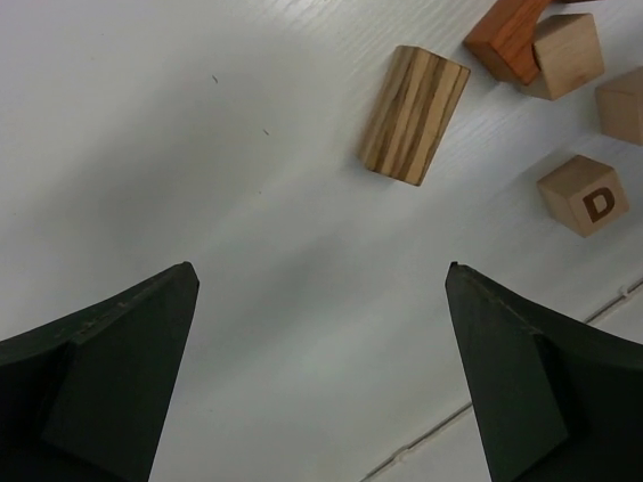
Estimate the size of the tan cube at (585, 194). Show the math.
True size ≈ 4.1 cm
Edges: (553, 215), (617, 174)
Apparent size = sqrt((617 - 553)^2 + (215 - 174)^2) = 76 px
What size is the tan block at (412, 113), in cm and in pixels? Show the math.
True size ≈ 5.8 cm
Edges: (387, 175), (436, 55)
Apparent size = sqrt((436 - 387)^2 + (175 - 55)^2) = 130 px
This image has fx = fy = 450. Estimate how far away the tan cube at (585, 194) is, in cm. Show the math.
Depth = focal length * true size / apparent size = 450 * 4.1 / 76 = 24.3 cm
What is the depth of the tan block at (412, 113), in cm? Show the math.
Depth = focal length * true size / apparent size = 450 * 5.8 / 130 = 20.1 cm
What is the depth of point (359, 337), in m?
0.285
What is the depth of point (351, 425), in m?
0.312
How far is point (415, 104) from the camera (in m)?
0.205
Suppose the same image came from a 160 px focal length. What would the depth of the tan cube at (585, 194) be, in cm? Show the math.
Depth = focal length * true size / apparent size = 160 * 4.1 / 76 = 8.6 cm
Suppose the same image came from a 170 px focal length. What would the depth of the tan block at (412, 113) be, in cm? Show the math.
Depth = focal length * true size / apparent size = 170 * 5.8 / 130 = 7.6 cm
